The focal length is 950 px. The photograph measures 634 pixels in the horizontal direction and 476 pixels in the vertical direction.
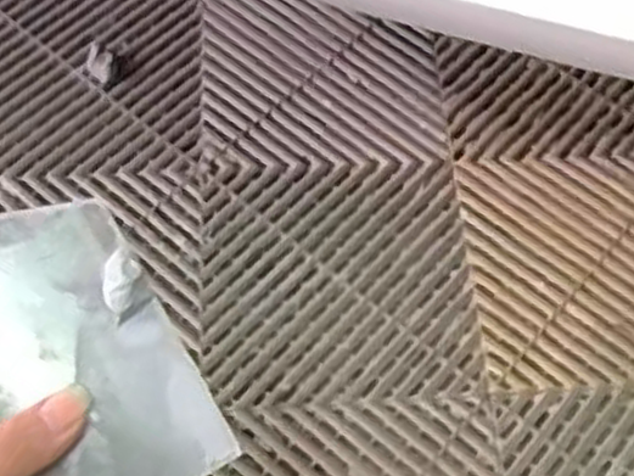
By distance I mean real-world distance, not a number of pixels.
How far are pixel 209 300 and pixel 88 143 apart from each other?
176mm

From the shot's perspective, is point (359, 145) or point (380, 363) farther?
point (359, 145)

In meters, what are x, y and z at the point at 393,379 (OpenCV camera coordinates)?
(0.056, 0.102, 0.683)

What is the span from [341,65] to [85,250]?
1.578 ft

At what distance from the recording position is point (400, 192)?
0.76 metres

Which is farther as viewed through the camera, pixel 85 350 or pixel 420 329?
pixel 420 329

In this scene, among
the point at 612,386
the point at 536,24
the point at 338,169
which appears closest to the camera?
the point at 612,386

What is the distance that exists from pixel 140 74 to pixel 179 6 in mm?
76

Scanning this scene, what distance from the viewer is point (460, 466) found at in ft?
2.15

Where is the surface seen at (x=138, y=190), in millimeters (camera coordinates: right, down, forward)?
(-141, -38, 754)

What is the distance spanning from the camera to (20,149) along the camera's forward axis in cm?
76.8

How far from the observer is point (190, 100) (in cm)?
79.9

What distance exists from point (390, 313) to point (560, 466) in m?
0.16

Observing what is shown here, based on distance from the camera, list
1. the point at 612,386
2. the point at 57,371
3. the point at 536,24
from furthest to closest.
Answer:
the point at 536,24 → the point at 612,386 → the point at 57,371

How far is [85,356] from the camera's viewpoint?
0.36 m

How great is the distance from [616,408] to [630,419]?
1.2 cm

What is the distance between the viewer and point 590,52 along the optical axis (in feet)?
3.27

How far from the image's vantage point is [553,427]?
66.3cm

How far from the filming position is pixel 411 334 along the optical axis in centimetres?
69.9

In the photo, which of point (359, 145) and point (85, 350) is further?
point (359, 145)

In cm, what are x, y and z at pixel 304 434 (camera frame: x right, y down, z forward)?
(-0.8, 13.7, 66.5)

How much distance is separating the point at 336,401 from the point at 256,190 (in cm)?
18.5

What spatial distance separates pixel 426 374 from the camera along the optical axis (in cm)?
68.4
